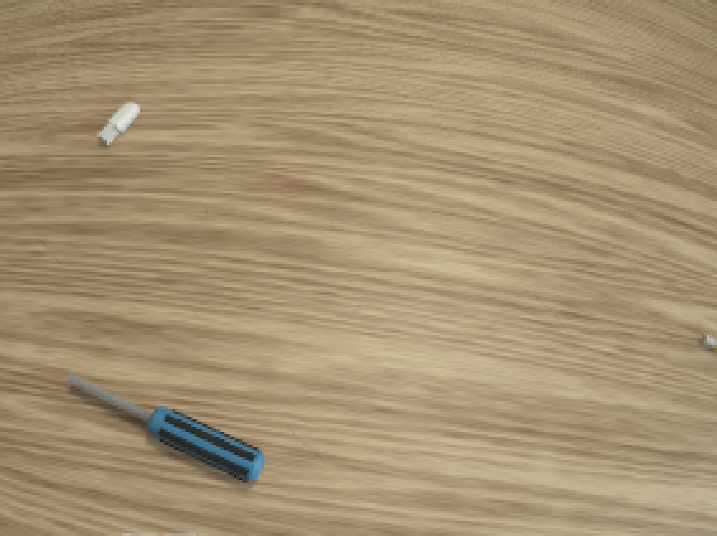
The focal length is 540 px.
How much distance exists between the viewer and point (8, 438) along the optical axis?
0.298 metres

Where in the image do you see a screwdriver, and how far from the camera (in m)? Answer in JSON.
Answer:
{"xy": [189, 435], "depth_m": 0.295}

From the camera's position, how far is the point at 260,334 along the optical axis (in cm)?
34.9

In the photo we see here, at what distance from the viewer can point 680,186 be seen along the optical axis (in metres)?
0.448

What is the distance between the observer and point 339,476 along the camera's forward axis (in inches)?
12.28

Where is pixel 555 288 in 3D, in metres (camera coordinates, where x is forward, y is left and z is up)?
(0.385, -0.147, -0.009)

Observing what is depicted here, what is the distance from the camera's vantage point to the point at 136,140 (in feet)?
1.373

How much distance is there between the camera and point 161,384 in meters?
0.327

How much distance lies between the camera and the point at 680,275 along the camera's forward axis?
0.405m

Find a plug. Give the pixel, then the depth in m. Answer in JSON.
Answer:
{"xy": [118, 123], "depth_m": 0.412}

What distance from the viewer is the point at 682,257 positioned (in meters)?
0.413
